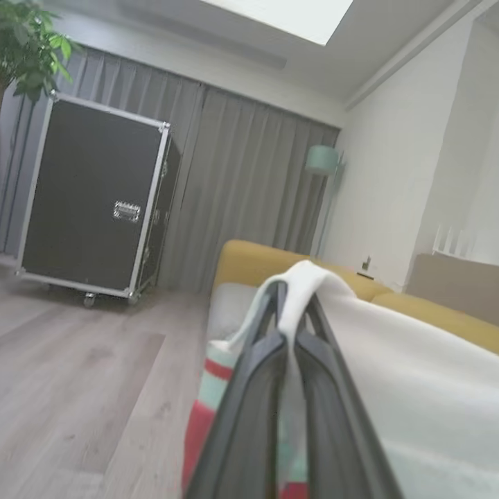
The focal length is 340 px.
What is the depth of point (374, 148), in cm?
264.2
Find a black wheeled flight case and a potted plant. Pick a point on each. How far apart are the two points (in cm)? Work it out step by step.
Black wheeled flight case: at (94, 201), depth ≈ 212.9 cm
Potted plant: at (3, 48), depth ≈ 216.4 cm
Difference across the image ≈ 125.2 cm
Depth difference = 216.4 - 212.9 = 3.5 cm
Distance = sqrt(difference across the image^2 + depth difference^2) = sqrt(125.2^2 + 3.5^2) = 125.2 cm
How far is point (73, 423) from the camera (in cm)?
111.4
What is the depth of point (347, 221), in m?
2.838
